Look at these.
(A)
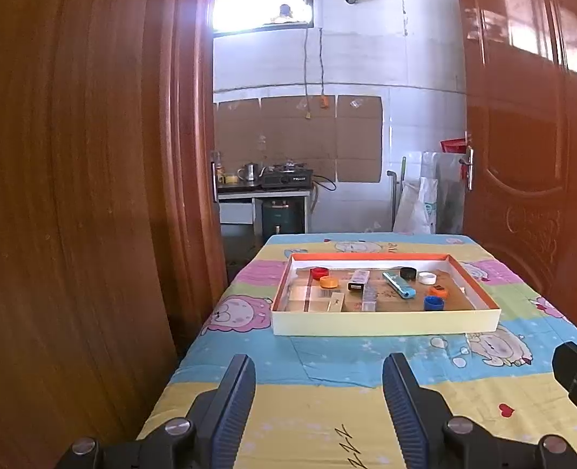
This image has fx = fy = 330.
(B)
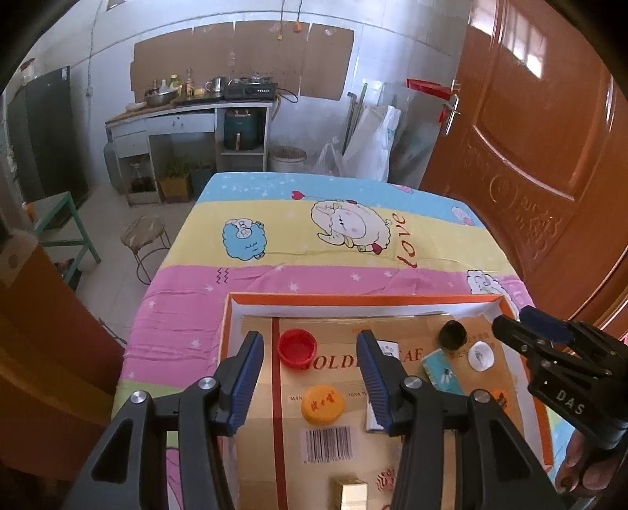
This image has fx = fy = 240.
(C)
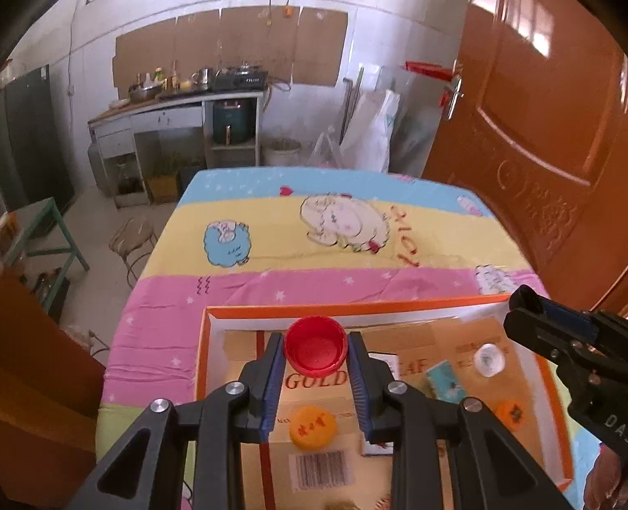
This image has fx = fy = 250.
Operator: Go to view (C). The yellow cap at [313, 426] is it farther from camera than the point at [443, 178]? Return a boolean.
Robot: false
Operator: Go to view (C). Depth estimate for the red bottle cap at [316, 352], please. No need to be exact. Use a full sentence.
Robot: The red bottle cap at [316, 352] sits 11 centimeters from the camera.
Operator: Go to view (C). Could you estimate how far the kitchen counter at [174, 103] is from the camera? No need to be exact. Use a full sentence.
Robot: In camera coordinates, the kitchen counter at [174, 103] has a depth of 109 centimeters.
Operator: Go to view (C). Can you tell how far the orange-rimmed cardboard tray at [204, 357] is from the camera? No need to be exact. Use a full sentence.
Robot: From the lens, the orange-rimmed cardboard tray at [204, 357] is about 14 centimeters away.
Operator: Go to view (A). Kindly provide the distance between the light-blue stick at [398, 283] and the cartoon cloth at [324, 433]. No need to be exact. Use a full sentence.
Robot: The distance from the light-blue stick at [398, 283] to the cartoon cloth at [324, 433] is 30 centimeters.
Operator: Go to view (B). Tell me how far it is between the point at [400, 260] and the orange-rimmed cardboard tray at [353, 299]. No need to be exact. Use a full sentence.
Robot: The segment joining the point at [400, 260] and the orange-rimmed cardboard tray at [353, 299] has a length of 12 centimeters.
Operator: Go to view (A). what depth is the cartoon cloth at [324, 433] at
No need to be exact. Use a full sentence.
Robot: The camera sees the cartoon cloth at [324, 433] at a depth of 24 centimeters.
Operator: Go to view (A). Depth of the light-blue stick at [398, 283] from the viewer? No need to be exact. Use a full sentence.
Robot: The light-blue stick at [398, 283] has a depth from the camera of 49 centimeters.
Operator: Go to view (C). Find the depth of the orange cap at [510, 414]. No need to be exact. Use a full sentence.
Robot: Measured from the camera, the orange cap at [510, 414] is 13 centimeters away.
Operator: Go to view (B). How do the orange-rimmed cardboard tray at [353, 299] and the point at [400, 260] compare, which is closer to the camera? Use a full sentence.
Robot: Measured from the camera, the closer of the orange-rimmed cardboard tray at [353, 299] and the point at [400, 260] is the orange-rimmed cardboard tray at [353, 299].
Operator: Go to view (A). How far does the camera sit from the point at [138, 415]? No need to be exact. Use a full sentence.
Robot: Seen from the camera, the point at [138, 415] lies at a depth of 28 centimeters.
